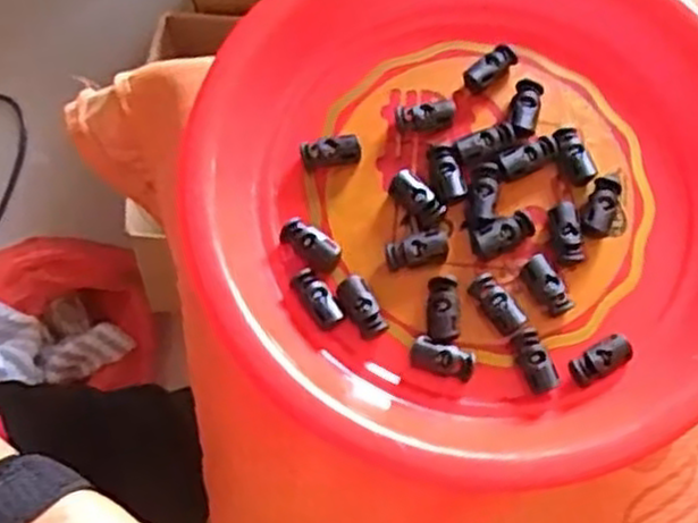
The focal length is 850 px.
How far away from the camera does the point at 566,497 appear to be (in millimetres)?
357

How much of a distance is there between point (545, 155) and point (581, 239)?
4.3cm

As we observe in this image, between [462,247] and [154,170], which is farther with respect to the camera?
[154,170]

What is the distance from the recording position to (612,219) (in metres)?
0.377

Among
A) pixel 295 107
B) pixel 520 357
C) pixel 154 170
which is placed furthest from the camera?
pixel 154 170

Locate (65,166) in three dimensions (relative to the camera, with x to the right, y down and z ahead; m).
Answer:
(-0.315, -0.106, 0.977)

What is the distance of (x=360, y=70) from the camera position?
1.375ft

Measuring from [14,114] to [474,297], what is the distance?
791 millimetres

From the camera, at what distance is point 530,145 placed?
385 mm

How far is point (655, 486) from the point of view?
358 millimetres

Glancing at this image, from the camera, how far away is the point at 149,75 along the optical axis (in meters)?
0.439

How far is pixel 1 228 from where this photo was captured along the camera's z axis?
965 mm

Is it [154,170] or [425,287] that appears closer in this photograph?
[425,287]

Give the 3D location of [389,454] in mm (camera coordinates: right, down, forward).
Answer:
(16, 77, 334)

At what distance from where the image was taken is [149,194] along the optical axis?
471mm

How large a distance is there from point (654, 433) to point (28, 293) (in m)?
0.710

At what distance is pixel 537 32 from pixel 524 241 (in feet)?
0.368

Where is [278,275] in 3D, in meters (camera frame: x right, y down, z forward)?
(-0.030, 0.006, 0.376)

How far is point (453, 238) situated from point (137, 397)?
0.744 ft

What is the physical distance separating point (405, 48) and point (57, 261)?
22.70 inches

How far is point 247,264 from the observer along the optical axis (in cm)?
37.1

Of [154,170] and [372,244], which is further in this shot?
[154,170]

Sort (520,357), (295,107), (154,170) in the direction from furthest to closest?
(154,170)
(295,107)
(520,357)
